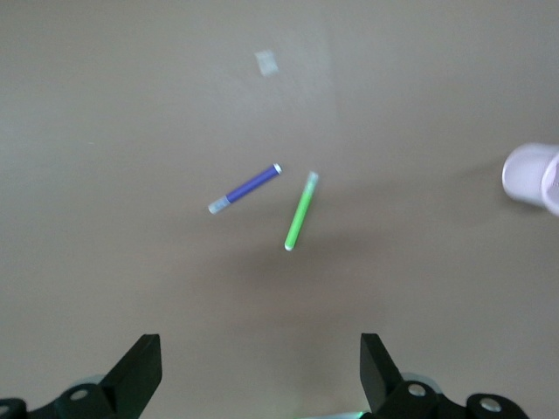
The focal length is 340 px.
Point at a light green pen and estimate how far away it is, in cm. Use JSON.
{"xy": [306, 200], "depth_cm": 53.5}
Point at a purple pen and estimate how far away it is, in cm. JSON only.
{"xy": [274, 169], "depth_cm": 52.9}
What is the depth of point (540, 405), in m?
0.619
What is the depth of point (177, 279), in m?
0.581
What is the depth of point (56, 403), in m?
0.101
